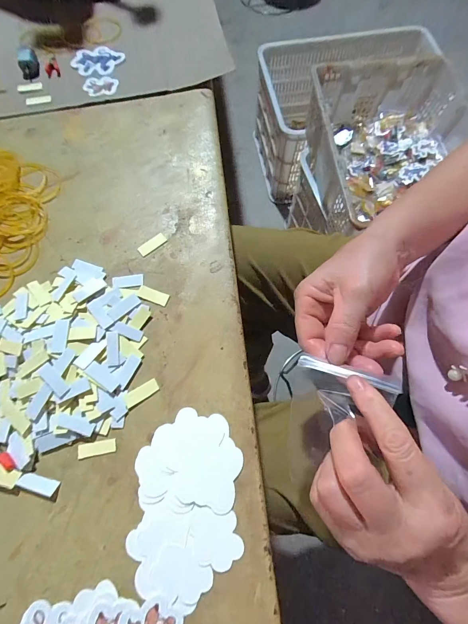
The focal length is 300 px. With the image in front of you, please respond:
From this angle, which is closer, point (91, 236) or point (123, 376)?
point (123, 376)

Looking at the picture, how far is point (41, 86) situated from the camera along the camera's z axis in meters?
0.354

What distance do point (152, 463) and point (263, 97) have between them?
1.210 m

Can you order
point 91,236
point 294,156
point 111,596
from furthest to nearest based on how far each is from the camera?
point 294,156 → point 91,236 → point 111,596

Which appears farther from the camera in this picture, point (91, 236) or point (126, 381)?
point (91, 236)

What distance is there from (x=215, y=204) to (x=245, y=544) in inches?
11.20

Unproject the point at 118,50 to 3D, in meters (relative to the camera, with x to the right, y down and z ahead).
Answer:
(-0.141, -0.322, 0.370)

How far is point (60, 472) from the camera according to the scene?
22.4cm

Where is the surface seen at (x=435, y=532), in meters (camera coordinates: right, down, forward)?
(0.109, 0.120, 0.164)

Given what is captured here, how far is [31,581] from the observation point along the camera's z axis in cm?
20.3

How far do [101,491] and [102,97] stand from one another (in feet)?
1.323

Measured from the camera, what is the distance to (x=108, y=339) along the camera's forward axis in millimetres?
248

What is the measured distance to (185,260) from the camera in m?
0.280

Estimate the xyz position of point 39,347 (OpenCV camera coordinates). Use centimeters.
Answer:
(-15.3, 2.8, 23.6)

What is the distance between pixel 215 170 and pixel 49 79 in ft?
0.787

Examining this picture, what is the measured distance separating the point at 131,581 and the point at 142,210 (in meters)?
0.298

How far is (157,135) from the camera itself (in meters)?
0.331

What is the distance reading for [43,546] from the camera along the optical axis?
8.22 inches

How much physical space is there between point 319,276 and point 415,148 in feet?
2.514

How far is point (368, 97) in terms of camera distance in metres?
0.842

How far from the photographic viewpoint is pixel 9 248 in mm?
283

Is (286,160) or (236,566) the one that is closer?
(236,566)

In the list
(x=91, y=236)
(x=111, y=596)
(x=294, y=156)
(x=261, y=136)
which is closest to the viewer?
(x=111, y=596)
